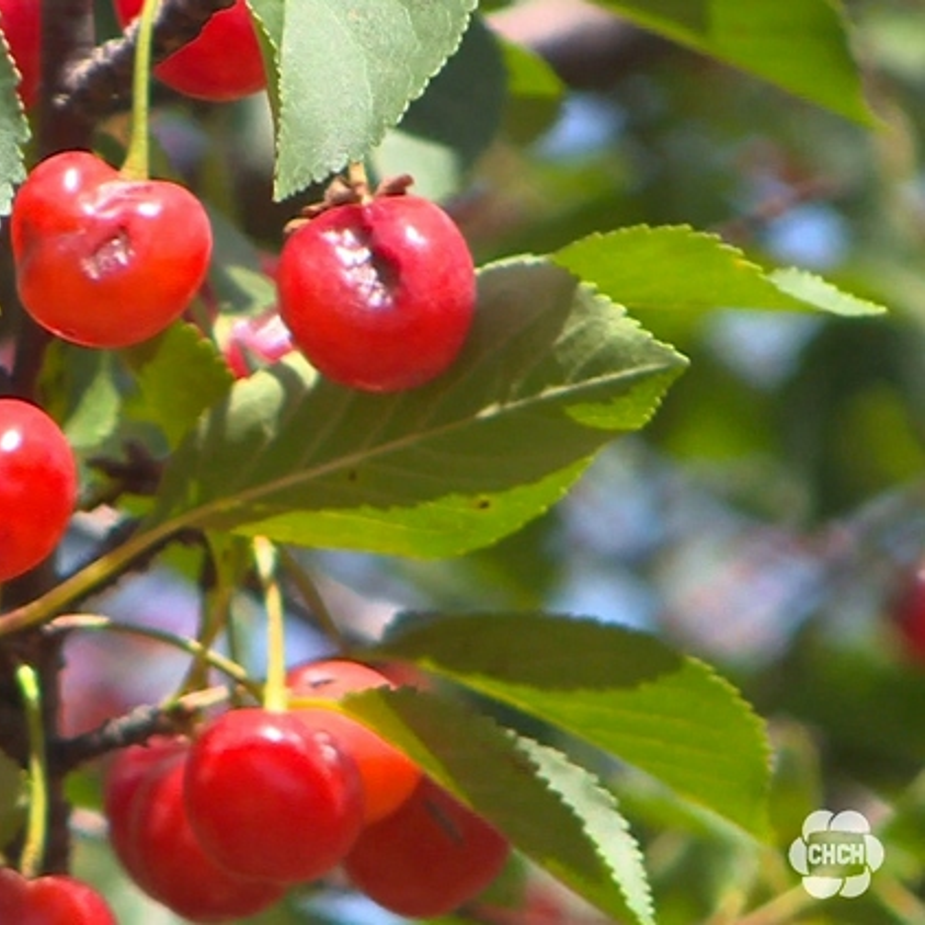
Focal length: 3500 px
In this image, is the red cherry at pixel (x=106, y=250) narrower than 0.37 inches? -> no
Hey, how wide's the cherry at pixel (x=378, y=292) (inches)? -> 0.8
